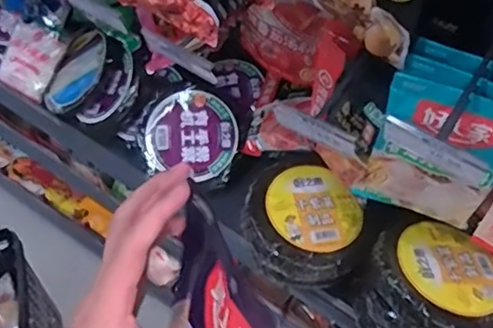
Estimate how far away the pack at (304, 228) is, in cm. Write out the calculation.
Edges: (304, 152), (304, 287)
Actual size ≈ 21.7 cm
Apparent size = 287 − 152 = 135 px
Focal length ≈ 570 px
Depth = focal length × actual size / apparent size = 570 × 21.7 / 135 = 91.6 cm
